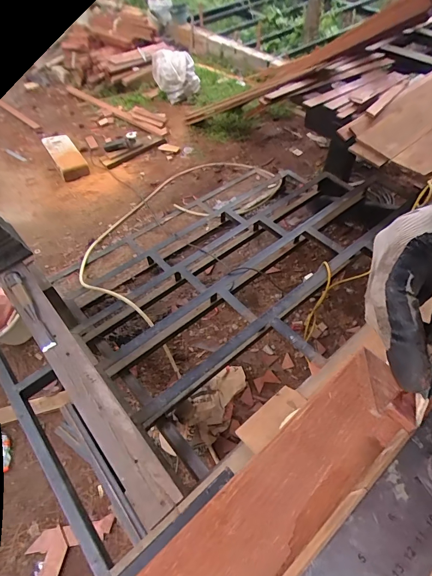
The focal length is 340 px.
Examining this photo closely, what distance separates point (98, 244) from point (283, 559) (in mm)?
2088

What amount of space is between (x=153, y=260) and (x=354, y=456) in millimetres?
1718

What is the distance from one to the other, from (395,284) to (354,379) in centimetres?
12.1

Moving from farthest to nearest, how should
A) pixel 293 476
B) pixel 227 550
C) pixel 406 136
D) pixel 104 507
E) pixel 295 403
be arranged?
pixel 406 136 → pixel 104 507 → pixel 295 403 → pixel 293 476 → pixel 227 550

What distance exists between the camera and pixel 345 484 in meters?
0.236

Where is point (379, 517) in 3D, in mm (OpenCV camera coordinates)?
(85, 119, 178)

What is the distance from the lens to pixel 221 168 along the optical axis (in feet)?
8.509

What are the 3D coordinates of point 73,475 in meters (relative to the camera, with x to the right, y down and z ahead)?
(-0.557, 0.731, 1.341)

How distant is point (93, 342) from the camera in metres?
1.543

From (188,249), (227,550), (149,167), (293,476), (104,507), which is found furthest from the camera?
(149,167)

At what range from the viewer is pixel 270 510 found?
22.8 centimetres

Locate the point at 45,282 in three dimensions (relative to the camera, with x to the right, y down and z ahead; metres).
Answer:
(-0.672, -0.023, 1.351)

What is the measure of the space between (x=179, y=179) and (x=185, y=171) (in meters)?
0.099

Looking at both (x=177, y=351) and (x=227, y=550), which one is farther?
(x=177, y=351)

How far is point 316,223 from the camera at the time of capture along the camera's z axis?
65.65 inches

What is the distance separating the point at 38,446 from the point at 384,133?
170.5 cm

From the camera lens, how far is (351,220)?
2204mm

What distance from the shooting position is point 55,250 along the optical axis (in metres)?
2.080

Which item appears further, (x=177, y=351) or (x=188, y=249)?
(x=188, y=249)

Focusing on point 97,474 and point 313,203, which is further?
point 313,203

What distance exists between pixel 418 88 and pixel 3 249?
209.6 centimetres

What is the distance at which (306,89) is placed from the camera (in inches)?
73.58

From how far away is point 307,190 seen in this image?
206.1cm
